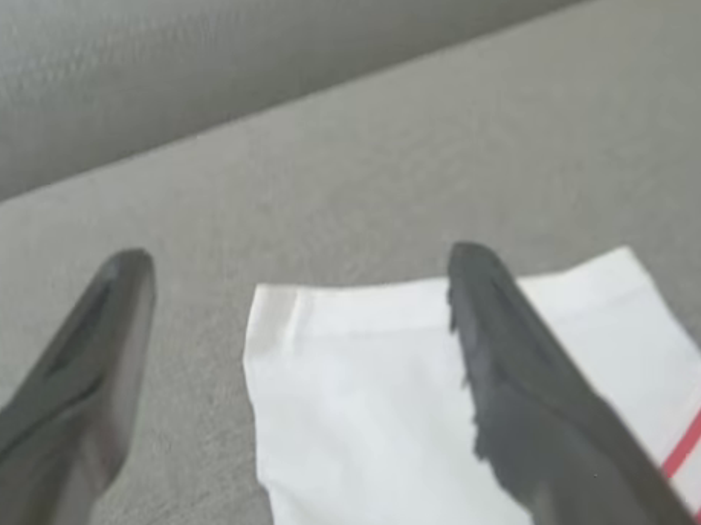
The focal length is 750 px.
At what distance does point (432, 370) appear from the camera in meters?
0.235

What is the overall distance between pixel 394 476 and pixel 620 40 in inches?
9.88

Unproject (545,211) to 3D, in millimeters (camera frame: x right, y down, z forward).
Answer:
(71, -19, 280)

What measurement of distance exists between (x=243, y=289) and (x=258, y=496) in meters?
0.073

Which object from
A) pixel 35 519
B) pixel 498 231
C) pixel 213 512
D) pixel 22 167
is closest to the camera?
pixel 35 519

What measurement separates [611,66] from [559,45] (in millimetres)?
30

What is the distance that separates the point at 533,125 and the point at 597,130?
2.5 cm

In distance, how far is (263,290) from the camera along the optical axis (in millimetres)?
256

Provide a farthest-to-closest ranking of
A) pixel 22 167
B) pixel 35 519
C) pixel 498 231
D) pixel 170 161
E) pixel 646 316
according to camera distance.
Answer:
pixel 22 167 → pixel 170 161 → pixel 498 231 → pixel 646 316 → pixel 35 519

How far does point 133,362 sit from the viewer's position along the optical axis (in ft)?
0.293

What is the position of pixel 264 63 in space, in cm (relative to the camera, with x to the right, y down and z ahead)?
(-5.2, -12.0, 44.0)

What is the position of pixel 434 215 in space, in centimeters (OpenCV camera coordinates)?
(3.1, -1.8, 27.9)

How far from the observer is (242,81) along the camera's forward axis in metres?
0.438

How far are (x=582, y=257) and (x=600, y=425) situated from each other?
196 mm

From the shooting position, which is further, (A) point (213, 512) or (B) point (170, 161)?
(B) point (170, 161)

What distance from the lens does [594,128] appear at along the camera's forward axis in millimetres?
311

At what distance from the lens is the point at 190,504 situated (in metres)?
0.210

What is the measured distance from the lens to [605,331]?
236mm

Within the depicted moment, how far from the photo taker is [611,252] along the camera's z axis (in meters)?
0.267

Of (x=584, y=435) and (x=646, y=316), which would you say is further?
(x=646, y=316)

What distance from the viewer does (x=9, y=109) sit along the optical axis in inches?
15.15

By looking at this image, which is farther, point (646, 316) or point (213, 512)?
point (646, 316)

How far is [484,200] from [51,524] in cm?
23.4
